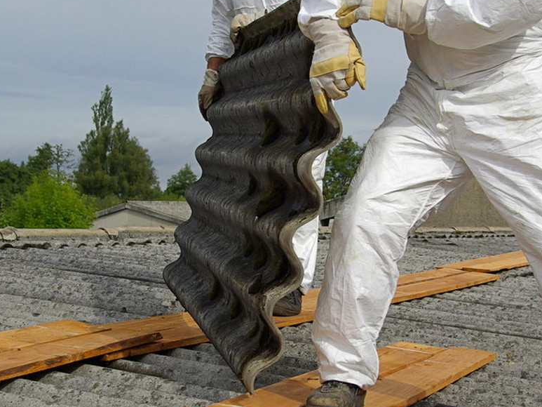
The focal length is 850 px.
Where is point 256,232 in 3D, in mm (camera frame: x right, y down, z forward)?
(-42, 88, 2554)

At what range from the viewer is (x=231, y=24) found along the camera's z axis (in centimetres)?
394

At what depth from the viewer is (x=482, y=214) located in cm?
1506

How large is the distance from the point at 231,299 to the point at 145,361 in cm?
46

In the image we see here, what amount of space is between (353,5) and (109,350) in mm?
1466

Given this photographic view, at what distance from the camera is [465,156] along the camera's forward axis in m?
2.50

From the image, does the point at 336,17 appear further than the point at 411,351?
No

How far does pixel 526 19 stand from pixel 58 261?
144 inches

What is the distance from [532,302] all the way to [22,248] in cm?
335

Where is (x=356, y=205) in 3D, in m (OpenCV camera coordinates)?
(0.25, 0.01, 2.45)

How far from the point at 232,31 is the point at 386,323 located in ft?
4.84

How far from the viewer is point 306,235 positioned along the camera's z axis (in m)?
3.94

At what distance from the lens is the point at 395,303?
4.40m

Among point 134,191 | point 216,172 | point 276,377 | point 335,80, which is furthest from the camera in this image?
point 134,191

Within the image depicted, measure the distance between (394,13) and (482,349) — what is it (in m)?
1.54

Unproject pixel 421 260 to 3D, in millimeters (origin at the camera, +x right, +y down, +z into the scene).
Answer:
(1191, 451, 6668)

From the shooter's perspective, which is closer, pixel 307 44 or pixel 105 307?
pixel 307 44

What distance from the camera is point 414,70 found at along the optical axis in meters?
2.70

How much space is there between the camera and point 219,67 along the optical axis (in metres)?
3.78

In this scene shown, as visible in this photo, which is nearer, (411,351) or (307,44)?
(307,44)

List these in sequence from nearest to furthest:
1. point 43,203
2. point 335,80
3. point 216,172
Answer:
point 335,80 → point 216,172 → point 43,203

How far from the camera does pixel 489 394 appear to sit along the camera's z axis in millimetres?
2750

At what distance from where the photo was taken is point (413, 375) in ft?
9.27
